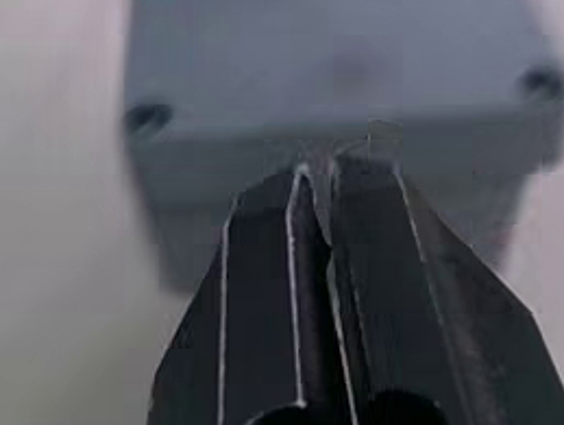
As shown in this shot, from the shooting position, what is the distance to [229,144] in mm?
123

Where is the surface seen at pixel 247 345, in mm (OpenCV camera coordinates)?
(-3, 10, 69)

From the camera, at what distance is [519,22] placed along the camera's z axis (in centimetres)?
13.2

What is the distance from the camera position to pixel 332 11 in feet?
0.45

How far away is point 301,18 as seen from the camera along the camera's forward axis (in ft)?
0.45

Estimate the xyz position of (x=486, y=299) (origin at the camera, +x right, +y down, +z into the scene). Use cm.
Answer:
(1.7, 0.7, 7.3)

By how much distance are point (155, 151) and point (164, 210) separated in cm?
1.2

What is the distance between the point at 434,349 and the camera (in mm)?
66

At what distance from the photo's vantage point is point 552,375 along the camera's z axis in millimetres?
68

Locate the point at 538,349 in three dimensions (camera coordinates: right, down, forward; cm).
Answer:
(2.1, 1.1, 7.0)

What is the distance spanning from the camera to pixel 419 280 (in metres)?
0.07

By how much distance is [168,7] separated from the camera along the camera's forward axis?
0.14 meters

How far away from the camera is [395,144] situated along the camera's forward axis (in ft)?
0.41
